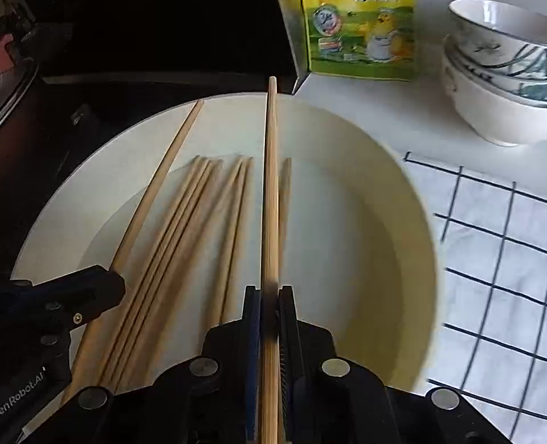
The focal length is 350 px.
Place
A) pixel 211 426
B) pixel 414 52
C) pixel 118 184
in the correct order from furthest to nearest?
pixel 414 52 > pixel 118 184 > pixel 211 426

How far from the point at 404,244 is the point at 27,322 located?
0.656 ft

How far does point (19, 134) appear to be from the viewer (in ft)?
0.802

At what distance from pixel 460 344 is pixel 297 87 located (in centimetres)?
31.2

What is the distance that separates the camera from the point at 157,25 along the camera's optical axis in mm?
384

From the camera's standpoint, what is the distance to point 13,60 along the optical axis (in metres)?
0.261

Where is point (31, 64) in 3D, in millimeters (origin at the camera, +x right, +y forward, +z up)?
(-240, 262, 157)

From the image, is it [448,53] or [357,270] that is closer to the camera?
[357,270]

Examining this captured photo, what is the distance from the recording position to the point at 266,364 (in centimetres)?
11.4

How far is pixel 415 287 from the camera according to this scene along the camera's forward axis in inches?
7.18

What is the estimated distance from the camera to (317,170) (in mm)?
265

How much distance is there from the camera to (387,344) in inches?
7.40

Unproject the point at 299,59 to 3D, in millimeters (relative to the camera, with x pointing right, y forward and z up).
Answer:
(30, 364, 183)

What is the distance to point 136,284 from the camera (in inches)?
9.59

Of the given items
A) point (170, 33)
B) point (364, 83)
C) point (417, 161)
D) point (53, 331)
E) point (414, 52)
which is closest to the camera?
point (53, 331)

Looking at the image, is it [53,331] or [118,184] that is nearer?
[53,331]

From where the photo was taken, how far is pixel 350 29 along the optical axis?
32.9 cm

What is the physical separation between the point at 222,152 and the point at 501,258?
24.1cm

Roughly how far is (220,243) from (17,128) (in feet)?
0.695

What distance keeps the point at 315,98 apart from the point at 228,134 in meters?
0.132

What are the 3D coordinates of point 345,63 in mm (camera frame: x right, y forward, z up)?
(81, 360, 178)

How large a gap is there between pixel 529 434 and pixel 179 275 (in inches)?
10.54

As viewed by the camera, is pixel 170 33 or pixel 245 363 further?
pixel 170 33
